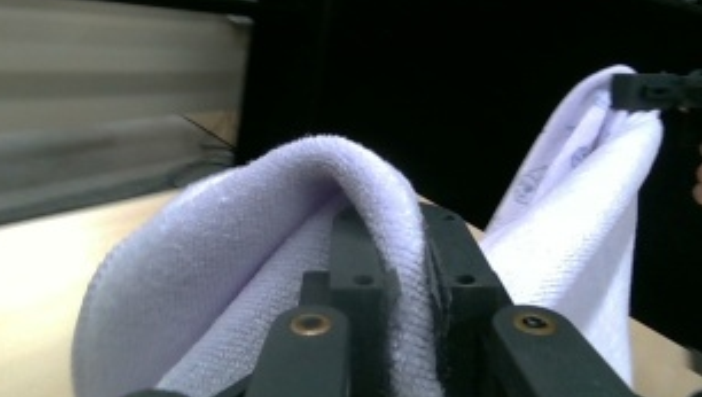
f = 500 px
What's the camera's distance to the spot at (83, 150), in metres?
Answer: ~1.861 metres
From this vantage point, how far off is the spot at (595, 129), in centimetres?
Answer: ~33.3 centimetres
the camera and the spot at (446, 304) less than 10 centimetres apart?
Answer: yes
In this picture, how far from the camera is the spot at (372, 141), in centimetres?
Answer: ~147.0 centimetres
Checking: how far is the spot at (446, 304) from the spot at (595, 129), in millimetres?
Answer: ~301 millimetres
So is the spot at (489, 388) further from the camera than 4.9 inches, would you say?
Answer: no
